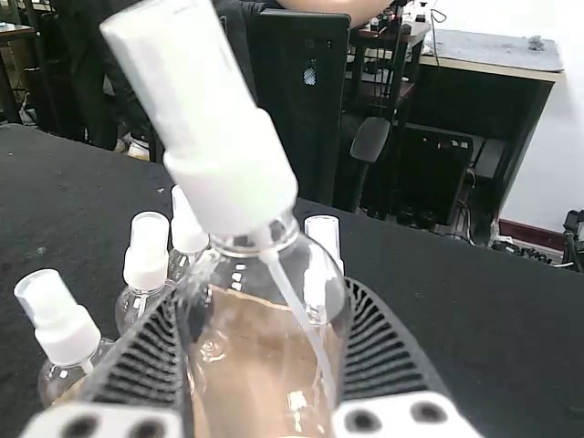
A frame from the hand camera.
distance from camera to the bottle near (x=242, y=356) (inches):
4.2
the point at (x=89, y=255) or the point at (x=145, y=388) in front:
point at (x=145, y=388)
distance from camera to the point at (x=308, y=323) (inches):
4.2
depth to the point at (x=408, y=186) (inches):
64.2
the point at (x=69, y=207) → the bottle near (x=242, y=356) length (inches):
17.3
